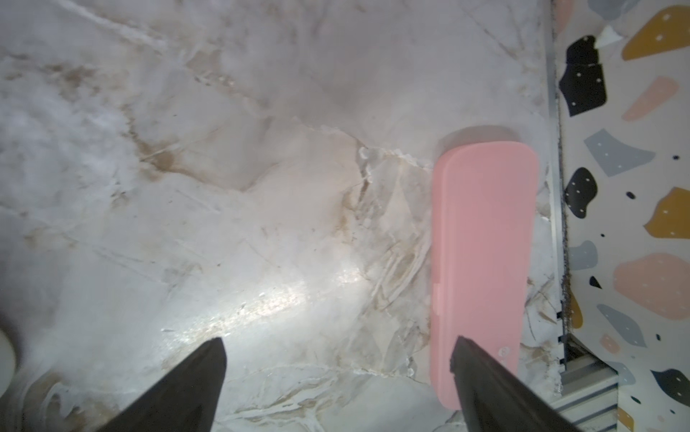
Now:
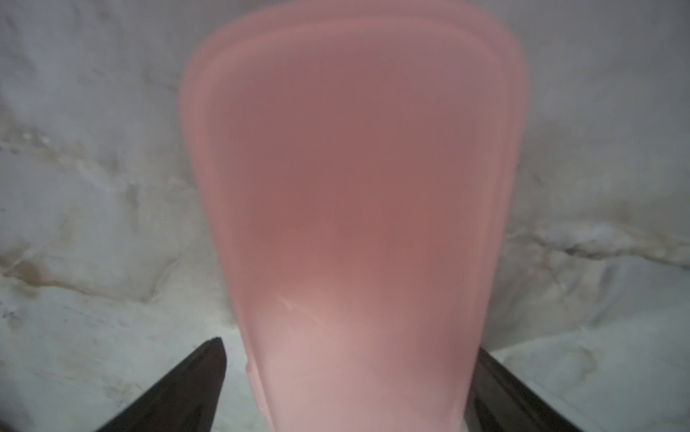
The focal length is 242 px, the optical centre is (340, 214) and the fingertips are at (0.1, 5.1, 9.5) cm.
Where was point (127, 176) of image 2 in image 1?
[270, 111]
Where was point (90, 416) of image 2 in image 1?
[130, 305]
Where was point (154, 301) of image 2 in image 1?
[249, 190]
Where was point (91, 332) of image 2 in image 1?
[186, 214]
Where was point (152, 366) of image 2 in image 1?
[222, 246]
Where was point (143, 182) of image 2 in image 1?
[278, 116]
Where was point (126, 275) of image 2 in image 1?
[239, 170]
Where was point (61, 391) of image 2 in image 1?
[118, 275]
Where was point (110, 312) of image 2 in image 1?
[211, 197]
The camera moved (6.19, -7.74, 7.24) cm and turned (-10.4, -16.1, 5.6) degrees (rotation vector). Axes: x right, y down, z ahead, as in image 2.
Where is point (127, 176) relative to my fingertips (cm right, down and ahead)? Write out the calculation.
In image 1: (270, 111)
Lens distortion: small
Corrected for the turn = (270, 111) rotated by (10.4, 16.1, -5.6) degrees = (324, 65)
Shift in x = 324 - 127 = 197 px
Pixels from centre = 324 - 340 = -16 px
Depth = (focal length * move right - pixels from centre * move ahead) / shift = (242 * 6.19 - (-16) * 7.24) / 197 = (1497.98 - (-115.84)) / 197 = 1613.82 / 197 = 8.2 cm
Right of the camera = (x - centre x) * depth / focal length = (127 - 340) * 8.2 / 242 = -7.2 cm
Down from the camera = (y - centre y) * depth / focal length = (176 - 214) * 8.2 / 242 = -1.3 cm
From the fingertips = (right, down, depth) - fingertips = (-7.2, -1.3, 8.2) - (0.1, 5.1, 9.5) = (-7.3, -6.4, -1.3) cm
Between the fingers? no
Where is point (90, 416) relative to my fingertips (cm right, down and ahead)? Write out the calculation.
In image 1: (130, 305)
Lens distortion: small
Corrected for the turn = (130, 305) rotated by (10.4, 16.1, -5.6) degrees = (240, 260)
Shift in y = 260 - 416 = -156 px
Pixels from centre = 260 - 214 = 46 px
Depth = (focal length * move down - pixels from centre * move ahead) / shift = (242 * (-7.74) - 46 * 7.24) / (-156) = (-1873.08 - 333.04) / (-156) = -2206.12 / (-156) = 14.1 cm
Right of the camera: about -14.6 cm
Down from the camera: about 11.0 cm
From the fingertips = (right, down, depth) - fingertips = (-14.6, 11.0, 14.1) - (0.1, 5.1, 9.5) = (-14.7, 5.9, 4.6) cm
Between the fingers? no
